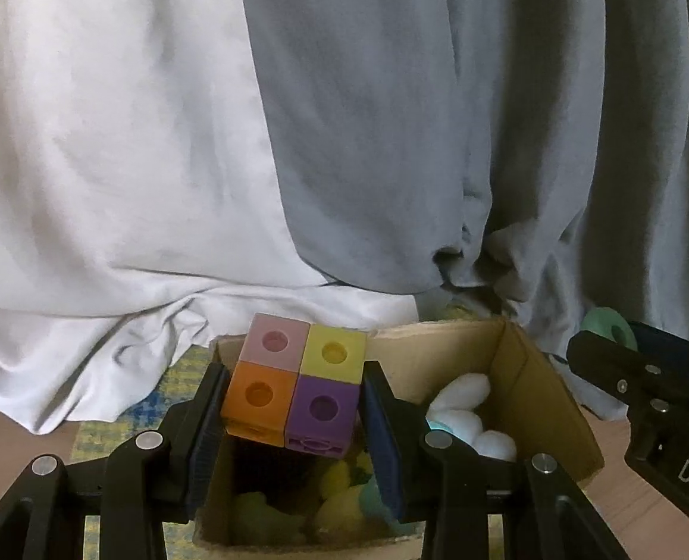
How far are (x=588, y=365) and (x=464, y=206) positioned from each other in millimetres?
274

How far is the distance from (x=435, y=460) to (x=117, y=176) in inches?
11.92

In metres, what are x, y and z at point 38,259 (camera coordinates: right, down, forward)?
(-0.252, -0.017, 0.227)

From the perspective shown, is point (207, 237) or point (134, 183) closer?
point (134, 183)

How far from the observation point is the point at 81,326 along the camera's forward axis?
307 mm

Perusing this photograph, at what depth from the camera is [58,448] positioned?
276 millimetres

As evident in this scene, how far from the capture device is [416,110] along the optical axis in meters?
0.28

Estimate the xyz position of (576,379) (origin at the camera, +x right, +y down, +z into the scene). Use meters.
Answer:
(0.301, 0.125, 0.389)

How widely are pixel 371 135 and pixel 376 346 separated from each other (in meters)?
0.18

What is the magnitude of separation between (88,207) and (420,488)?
0.34 m

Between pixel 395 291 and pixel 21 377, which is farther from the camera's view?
pixel 395 291

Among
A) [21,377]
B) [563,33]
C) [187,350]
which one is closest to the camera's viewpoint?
[563,33]

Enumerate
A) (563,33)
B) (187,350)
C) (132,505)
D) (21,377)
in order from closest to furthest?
(132,505)
(563,33)
(21,377)
(187,350)

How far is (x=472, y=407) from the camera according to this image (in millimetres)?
279

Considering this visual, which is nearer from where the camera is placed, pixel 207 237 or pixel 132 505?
pixel 132 505

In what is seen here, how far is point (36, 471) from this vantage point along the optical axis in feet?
0.17

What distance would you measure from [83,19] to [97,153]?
11.7cm

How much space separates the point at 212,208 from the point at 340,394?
0.25 metres

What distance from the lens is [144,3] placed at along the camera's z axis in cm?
17.8

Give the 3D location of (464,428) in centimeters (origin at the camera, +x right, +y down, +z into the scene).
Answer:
(9.3, 11.0, 24.9)

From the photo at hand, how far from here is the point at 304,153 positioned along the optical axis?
1.127 feet

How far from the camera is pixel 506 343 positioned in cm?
27.9

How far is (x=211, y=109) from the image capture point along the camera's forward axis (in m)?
0.30
